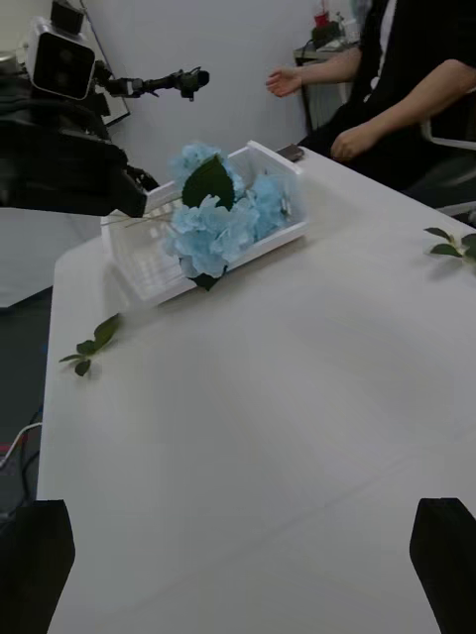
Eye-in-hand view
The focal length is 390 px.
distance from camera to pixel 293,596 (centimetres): 33.1
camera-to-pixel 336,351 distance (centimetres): 50.9
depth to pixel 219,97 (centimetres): 225.7
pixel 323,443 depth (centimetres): 42.3
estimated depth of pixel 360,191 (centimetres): 78.1
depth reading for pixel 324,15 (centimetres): 203.4
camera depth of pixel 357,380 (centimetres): 46.7
